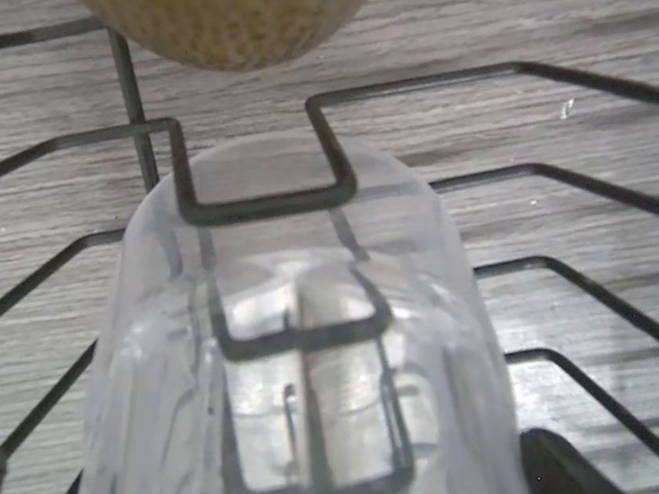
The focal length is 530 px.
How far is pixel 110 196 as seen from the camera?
153mm

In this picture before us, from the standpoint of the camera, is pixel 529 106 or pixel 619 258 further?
pixel 619 258

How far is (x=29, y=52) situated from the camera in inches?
5.29

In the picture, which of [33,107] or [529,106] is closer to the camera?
[33,107]

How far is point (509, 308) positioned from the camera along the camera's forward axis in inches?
7.23

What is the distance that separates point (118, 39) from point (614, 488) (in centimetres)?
14.0

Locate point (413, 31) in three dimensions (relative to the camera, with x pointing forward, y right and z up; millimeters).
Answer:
(149, 23, 58)

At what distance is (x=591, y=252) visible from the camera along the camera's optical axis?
18.1cm

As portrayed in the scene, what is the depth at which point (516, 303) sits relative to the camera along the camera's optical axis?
0.601 ft

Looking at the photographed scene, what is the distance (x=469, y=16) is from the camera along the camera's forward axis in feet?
0.49

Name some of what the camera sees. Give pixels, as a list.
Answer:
- clear tumbler [293, 406]

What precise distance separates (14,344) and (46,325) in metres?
0.01

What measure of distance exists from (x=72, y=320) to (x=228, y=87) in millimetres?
87

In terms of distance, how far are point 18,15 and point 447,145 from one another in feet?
0.42

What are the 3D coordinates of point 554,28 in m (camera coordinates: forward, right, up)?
(0.154, 0.063, 0.059)

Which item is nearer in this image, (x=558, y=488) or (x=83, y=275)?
(x=558, y=488)

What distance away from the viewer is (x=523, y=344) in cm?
19.0

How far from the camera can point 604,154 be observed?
0.557ft
